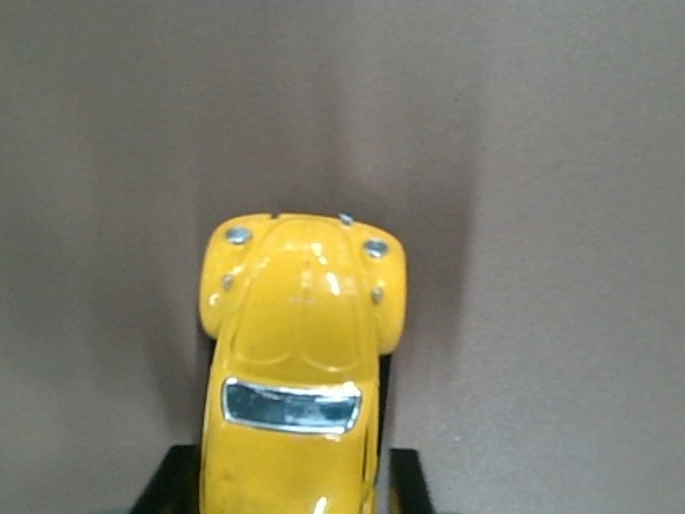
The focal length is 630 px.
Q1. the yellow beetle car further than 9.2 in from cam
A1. no

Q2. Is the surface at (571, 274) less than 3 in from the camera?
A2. no

